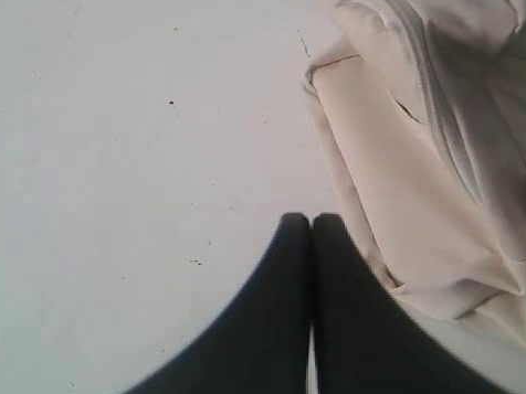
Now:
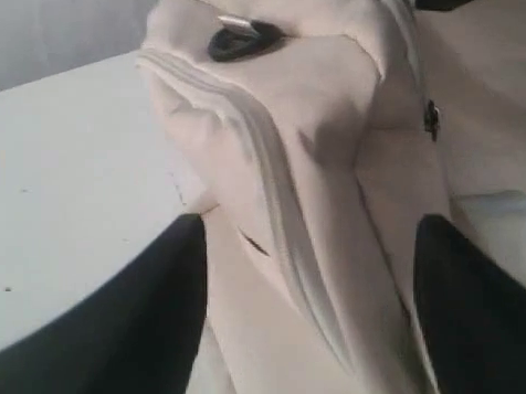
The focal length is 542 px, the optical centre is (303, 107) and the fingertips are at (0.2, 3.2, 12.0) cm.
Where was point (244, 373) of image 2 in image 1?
[370, 188]
